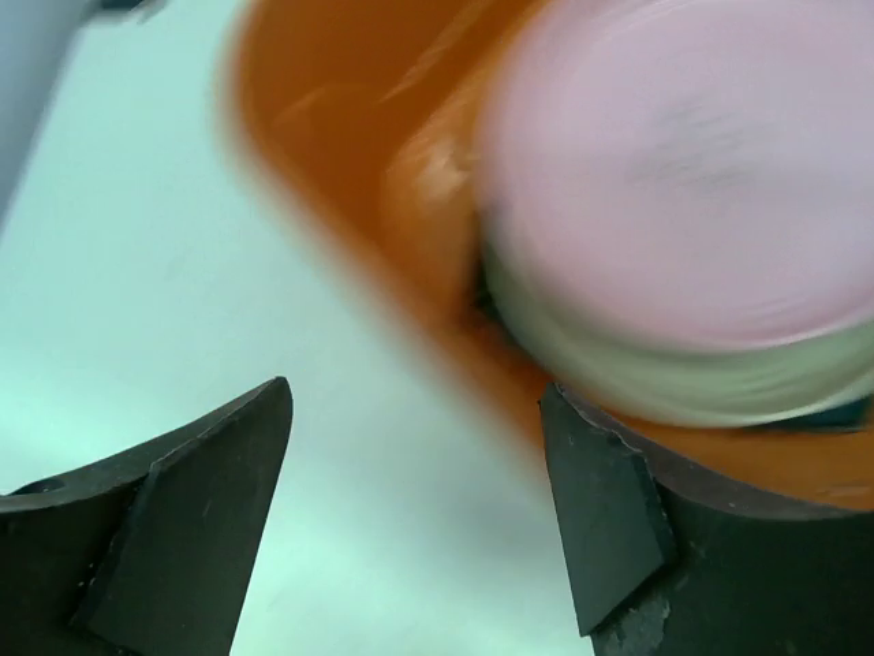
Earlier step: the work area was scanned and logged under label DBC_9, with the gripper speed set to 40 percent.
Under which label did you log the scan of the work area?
DBC_9
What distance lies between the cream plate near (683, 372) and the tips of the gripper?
roughly 13.7 centimeters
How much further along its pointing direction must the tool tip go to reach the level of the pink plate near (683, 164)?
roughly 12.0 centimeters
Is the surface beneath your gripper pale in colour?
Yes, the surface is pale.
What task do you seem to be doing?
Moving plates into or out of an orange container
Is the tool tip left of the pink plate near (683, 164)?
yep
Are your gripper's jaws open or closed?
Open
